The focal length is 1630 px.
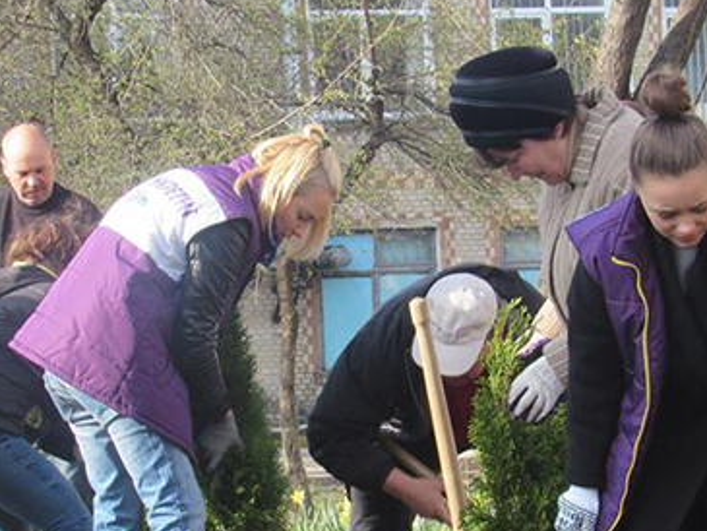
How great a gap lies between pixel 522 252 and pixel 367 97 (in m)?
12.4

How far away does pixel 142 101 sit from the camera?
12940 mm

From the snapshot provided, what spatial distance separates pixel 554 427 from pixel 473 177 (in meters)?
12.0

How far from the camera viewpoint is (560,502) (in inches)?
160

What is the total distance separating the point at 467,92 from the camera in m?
4.49

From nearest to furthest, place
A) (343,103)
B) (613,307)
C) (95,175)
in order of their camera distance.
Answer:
(613,307), (95,175), (343,103)

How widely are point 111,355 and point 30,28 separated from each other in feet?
28.9

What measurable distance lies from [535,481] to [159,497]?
1085 mm

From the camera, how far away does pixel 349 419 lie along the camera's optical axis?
5053mm

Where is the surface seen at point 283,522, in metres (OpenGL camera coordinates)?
(-0.25, -0.92, -5.83)

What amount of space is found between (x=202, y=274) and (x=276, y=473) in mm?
1415

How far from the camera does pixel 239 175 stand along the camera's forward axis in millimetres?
4719

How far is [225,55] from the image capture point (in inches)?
548

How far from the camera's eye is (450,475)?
185 inches

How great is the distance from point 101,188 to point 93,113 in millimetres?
662

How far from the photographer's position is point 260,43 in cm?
1439

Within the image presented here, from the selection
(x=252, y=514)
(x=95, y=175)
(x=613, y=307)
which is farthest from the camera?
(x=95, y=175)

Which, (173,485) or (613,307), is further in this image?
(173,485)

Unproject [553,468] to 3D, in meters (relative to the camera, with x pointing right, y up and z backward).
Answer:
(0.53, -0.54, -4.42)

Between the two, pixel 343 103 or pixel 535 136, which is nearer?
pixel 535 136

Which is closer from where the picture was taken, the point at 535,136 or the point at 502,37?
the point at 535,136

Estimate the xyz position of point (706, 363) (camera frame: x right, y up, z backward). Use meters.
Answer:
(0.82, -0.23, -3.86)

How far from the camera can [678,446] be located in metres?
3.95
